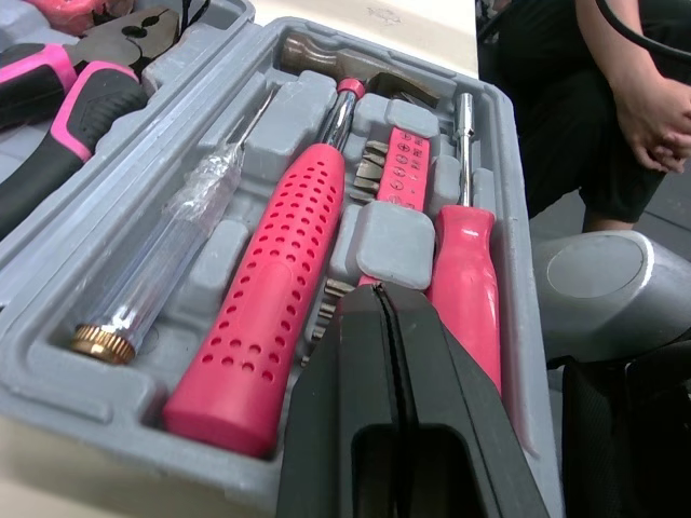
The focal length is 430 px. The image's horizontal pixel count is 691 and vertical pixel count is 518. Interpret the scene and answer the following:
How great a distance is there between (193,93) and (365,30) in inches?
5.79

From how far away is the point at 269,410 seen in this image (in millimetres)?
89

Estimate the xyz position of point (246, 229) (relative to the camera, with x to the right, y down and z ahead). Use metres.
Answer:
(-0.029, -0.009, 0.126)

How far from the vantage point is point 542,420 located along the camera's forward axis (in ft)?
0.314

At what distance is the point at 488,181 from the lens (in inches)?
6.49

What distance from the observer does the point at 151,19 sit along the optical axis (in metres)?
0.171

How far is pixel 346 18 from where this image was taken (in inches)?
10.25

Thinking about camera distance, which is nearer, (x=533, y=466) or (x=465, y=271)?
(x=533, y=466)

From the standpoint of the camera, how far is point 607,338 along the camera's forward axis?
0.261 m

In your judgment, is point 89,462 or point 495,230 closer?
point 89,462

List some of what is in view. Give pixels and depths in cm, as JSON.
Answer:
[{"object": "pink screwdriver", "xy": [464, 271], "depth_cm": 12.3}, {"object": "pink-handled hammer", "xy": [271, 313], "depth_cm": 10.2}]

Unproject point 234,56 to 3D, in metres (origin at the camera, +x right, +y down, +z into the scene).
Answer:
(-0.045, -0.082, 0.171)

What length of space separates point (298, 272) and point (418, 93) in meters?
0.122

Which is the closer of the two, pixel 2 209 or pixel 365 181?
pixel 2 209

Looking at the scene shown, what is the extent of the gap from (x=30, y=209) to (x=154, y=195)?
0.031 meters

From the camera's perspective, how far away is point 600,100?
0.731 meters

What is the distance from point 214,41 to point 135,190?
0.300 ft

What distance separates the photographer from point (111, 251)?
10.4 cm
